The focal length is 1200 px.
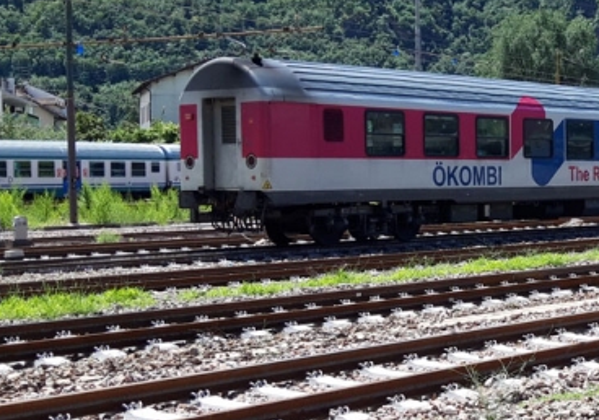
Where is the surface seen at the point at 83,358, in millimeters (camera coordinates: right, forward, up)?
(-1876, 10759, -1306)

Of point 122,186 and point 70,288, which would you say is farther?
point 122,186

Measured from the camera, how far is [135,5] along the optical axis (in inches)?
2746

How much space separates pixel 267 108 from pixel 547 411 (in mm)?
12518

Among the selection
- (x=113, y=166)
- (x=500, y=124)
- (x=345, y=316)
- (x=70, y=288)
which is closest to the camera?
(x=345, y=316)

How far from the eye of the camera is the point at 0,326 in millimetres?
12174

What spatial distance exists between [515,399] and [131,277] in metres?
8.64

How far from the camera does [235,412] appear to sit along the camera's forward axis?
26.3 ft

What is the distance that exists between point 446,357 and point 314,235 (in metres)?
11.4

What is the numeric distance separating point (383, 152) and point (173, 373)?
1222cm

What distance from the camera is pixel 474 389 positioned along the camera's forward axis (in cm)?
930

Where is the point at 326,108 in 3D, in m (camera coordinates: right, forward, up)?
(0.47, 20.96, 1.76)

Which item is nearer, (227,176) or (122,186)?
(227,176)

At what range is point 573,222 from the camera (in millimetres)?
32644

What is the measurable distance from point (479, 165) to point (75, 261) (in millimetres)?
8503

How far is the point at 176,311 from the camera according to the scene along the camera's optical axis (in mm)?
12846

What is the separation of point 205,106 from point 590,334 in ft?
36.6

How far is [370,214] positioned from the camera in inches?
880

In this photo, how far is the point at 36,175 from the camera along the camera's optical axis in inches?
1614

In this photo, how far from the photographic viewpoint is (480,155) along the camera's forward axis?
23642mm

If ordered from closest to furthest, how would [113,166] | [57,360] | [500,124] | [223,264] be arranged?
[57,360] → [223,264] → [500,124] → [113,166]

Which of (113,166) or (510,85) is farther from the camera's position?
(113,166)

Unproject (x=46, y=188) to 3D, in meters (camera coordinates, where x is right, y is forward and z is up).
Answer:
(-8.40, 41.30, 0.72)
